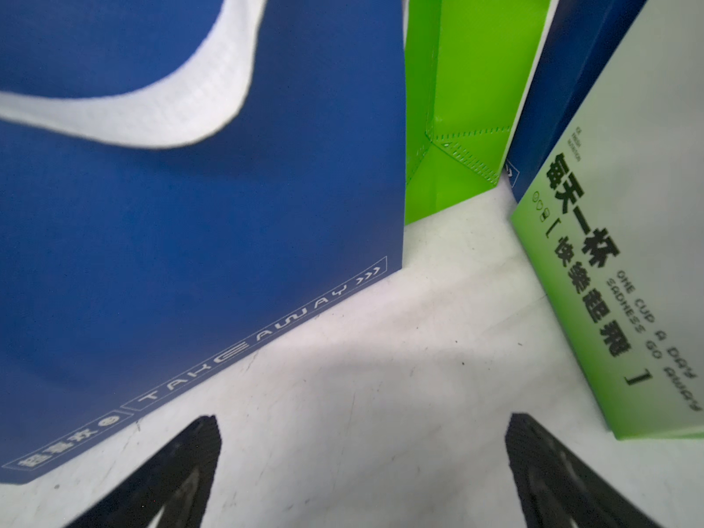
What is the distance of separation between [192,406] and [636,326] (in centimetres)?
19.8

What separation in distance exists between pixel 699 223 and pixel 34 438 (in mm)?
247

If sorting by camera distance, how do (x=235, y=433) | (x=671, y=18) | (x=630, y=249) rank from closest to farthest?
(x=671, y=18), (x=630, y=249), (x=235, y=433)

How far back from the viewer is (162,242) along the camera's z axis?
0.318ft

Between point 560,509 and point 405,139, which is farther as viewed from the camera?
point 405,139

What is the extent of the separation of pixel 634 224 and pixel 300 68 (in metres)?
0.129

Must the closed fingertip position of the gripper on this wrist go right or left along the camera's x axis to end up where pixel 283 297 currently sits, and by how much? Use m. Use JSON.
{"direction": "left", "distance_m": 0.037}

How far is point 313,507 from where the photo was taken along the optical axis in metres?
0.122

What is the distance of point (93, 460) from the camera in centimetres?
13.7

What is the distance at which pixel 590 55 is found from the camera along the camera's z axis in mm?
126

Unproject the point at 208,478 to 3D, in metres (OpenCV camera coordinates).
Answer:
(-0.043, 0.061, 0.091)

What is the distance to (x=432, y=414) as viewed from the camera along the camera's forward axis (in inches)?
5.48

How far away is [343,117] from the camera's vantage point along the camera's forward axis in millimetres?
99

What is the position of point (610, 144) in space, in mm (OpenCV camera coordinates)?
(103, -44, 114)

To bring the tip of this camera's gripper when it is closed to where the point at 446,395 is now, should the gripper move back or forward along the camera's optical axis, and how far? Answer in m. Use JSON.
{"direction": "forward", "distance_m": 0.049}

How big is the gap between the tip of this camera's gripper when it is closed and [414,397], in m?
0.057

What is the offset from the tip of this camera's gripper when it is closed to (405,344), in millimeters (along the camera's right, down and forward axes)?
(26, -10, 64)

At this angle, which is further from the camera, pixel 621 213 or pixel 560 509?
pixel 621 213

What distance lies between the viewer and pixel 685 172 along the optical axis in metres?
0.088

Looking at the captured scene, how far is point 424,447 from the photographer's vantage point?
0.132m

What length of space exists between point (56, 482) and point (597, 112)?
276 millimetres

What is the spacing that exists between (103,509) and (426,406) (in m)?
0.119

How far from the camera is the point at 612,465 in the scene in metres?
0.123

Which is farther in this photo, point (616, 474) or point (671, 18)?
point (616, 474)

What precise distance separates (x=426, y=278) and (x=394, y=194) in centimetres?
6.6

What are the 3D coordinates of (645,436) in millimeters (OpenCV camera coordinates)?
(117, 64, 114)

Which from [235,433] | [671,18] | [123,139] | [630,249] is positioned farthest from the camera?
[235,433]
